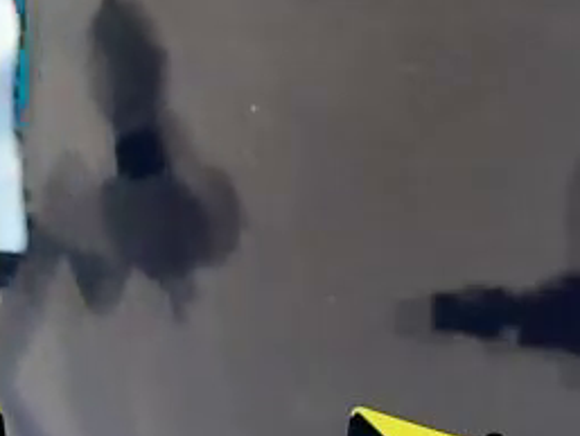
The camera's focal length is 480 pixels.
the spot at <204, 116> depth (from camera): 35.7 centimeters
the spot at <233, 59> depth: 34.0 centimeters
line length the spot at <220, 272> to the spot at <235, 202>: 5.4 centimeters
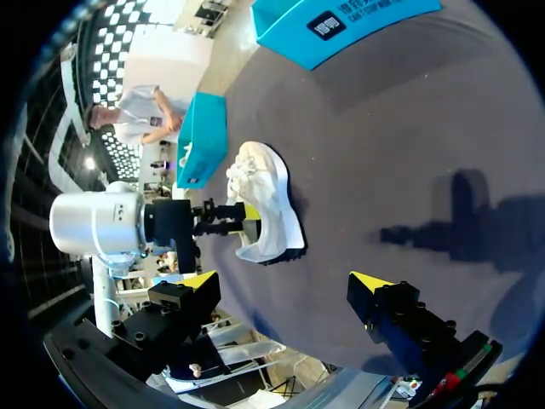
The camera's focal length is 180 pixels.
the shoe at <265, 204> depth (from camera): 31.6 centimeters
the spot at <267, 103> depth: 41.6 centimeters
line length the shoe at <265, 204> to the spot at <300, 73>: 31.2 centimeters
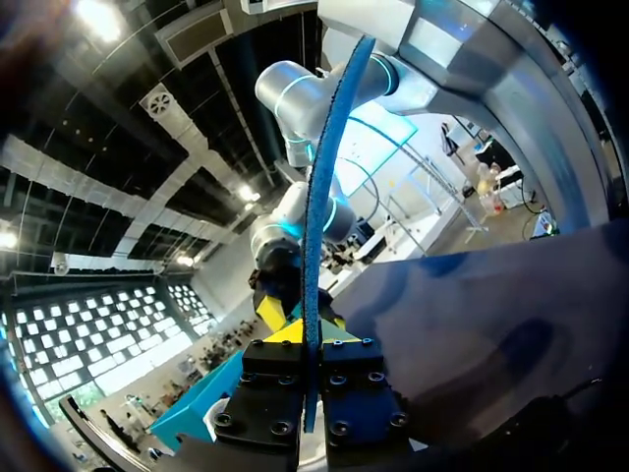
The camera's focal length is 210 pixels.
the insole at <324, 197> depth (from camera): 7.1 centimeters
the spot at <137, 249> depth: 477.6 centimeters
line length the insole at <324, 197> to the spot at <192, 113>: 513.5 centimeters
